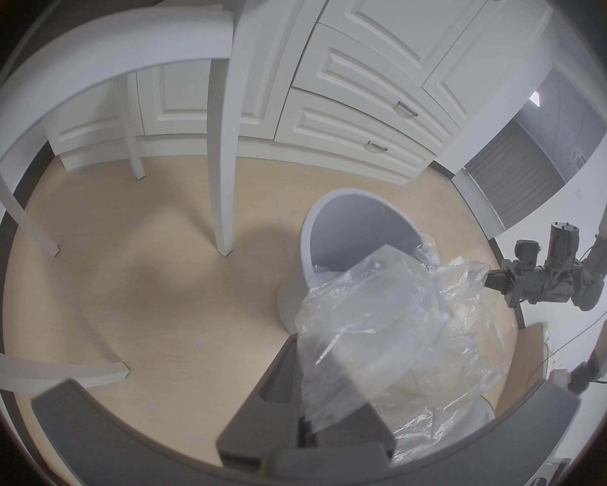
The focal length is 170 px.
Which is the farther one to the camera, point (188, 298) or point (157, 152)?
point (157, 152)

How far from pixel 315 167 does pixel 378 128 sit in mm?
281

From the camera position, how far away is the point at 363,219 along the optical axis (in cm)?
27.6

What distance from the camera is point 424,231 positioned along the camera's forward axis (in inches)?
29.59

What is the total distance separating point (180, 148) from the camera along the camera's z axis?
43.2cm

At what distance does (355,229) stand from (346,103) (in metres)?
0.42

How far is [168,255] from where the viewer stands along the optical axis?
31.4 centimetres

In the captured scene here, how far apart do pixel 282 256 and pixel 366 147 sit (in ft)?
1.77

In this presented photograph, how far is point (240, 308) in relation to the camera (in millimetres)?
321

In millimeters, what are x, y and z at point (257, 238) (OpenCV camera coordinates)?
(-113, -11, 413)

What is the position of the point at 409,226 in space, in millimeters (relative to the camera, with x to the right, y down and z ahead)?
(173, -28, 254)

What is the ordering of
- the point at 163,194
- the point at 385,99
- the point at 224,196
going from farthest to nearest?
1. the point at 385,99
2. the point at 163,194
3. the point at 224,196

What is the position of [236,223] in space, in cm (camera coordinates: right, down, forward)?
(-16.6, -5.0, 41.4)

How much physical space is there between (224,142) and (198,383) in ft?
1.24

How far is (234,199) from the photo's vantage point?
1.466ft

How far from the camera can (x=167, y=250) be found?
31.7cm

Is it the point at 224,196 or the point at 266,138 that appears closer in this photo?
the point at 224,196

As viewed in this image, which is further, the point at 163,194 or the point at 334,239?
the point at 163,194

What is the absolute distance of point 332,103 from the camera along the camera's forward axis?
42.6 centimetres

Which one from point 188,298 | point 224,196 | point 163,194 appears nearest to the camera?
point 224,196

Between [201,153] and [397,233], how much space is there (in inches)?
23.68

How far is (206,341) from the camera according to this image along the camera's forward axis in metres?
0.27

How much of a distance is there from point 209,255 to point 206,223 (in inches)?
3.34
